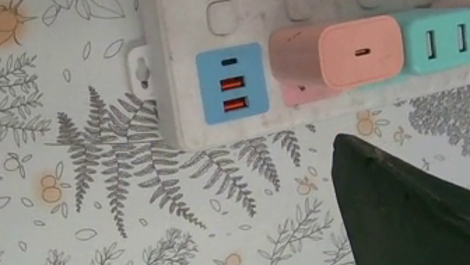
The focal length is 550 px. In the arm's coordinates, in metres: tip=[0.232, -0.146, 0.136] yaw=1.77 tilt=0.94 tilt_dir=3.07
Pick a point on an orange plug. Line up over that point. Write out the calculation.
Orange plug: at (337, 52)
Going straight down, the gripper lands at: (75, 119)
Gap right in the image ≈ 0.095 m
Gap up in the image ≈ 0.030 m
Image right, in the arm's axes = (cos(yaw), sin(yaw)) = (cos(1.77), sin(1.77)) = (-0.198, 0.980)
Image up, in the arm's axes = (-sin(yaw), cos(yaw)) = (-0.980, -0.198)
Move = gap right × image right + gap up × image up = 0.095 × (-0.198, 0.980) + 0.030 × (-0.980, -0.198) = (-0.048, 0.087) m
Target = tip + move = (0.232, -0.146) + (-0.048, 0.087) = (0.184, -0.059) m
Length of the move = √((-0.048)² + 0.087²) = 0.099 m
Lined up already (within 0.02 m)? 0.099 ≥ 0.02, so no
